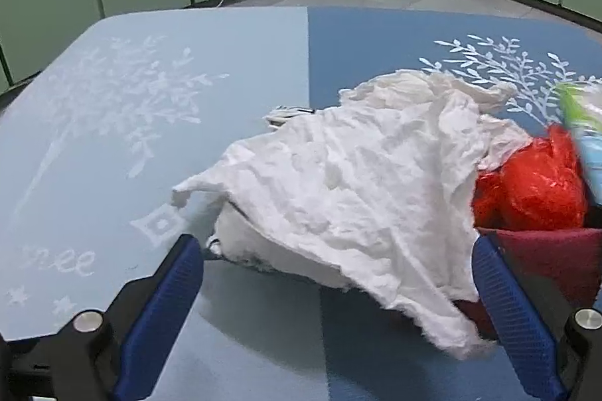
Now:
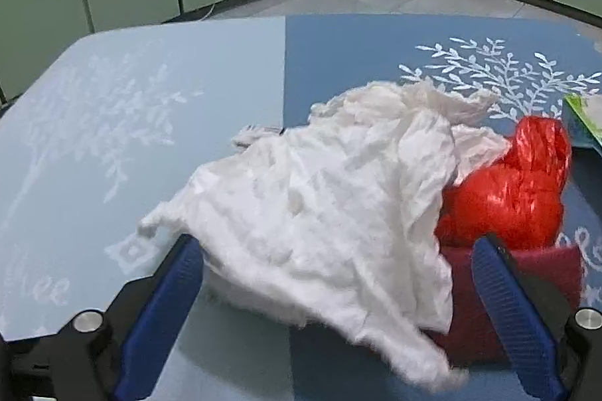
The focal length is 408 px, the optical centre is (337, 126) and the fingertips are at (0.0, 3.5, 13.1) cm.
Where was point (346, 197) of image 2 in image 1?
[384, 172]
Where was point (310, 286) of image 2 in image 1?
[346, 254]
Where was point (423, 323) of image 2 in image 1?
[456, 294]
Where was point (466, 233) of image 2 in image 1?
[493, 213]
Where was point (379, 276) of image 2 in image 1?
[414, 248]
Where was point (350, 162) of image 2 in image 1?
[387, 141]
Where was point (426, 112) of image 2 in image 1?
[459, 93]
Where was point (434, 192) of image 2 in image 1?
[473, 162]
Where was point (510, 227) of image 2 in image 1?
[540, 206]
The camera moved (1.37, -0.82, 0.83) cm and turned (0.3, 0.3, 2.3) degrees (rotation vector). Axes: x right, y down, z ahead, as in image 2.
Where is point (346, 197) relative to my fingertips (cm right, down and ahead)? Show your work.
Same point in image 1: (384, 172)
Lens distortion: small
With the camera's turn undone = (384, 172) rotated by (-0.3, -0.3, -2.3) degrees = (384, 172)
Disparity in x = 384 − 346 = 38 px
Pixels from centre = 384 − 337 = 47 px
Depth = (focal length × move right − pixels from centre × move ahead) / disparity = (408 × 1.37 − 47 × 0.83) / 38 = (558.96 − 39.01) / 38 = 519.95 / 38 = 13.7 cm
Right of the camera = (x − centre x) × depth / focal length = (346 − 337) × 13.7 / 408 = 0.3 cm
Down from the camera = (y − centre y) × depth / focal length = (197 − 126) × 13.7 / 408 = 2.4 cm
From the fingertips = (right, down, depth) − fingertips = (0.3, 2.4, 13.7) − (0.0, 3.5, 13.1) = (0.3, -1.1, 0.6) cm
Would the fingertips close on that exact spot? maybe
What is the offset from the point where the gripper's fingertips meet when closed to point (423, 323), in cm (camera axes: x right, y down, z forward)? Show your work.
Same point in image 1: (456, 294)
Lens distortion: too large to triangulate
Depth ≈ 11.3 cm
Right of the camera ≈ 2.6 cm
Down from the camera ≈ 6.0 cm
From the fingertips = (right, down, depth) − fingertips = (2.6, 6.0, 11.3) − (0.0, 3.5, 13.1) = (2.6, 2.5, -1.8) cm
Would the fingertips close on that exact spot? no
